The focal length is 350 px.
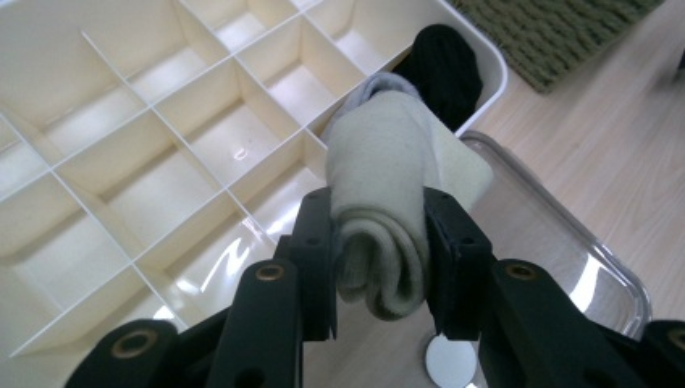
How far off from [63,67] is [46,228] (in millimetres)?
96

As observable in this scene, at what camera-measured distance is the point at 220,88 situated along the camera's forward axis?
0.23 metres

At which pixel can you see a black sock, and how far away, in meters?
[443,65], 0.208 meters

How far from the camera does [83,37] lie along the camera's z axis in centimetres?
20.1

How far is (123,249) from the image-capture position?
0.560 ft

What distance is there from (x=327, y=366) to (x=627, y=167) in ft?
1.01

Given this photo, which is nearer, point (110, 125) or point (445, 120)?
point (445, 120)

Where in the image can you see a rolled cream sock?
(388,201)

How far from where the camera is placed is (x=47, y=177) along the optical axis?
0.17 m

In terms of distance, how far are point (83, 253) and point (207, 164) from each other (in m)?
0.09

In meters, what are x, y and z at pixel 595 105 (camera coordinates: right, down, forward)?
(0.234, -0.082, 0.322)

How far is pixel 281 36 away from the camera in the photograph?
233 millimetres

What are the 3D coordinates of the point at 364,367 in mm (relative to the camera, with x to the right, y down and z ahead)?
(13, 109, 219)

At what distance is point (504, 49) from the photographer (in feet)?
1.02

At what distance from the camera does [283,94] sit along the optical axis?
0.858 feet

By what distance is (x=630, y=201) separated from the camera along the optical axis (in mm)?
298

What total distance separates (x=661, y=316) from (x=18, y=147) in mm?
469

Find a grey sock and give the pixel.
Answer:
(380, 86)

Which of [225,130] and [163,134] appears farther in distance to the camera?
[225,130]

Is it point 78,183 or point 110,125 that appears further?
point 110,125
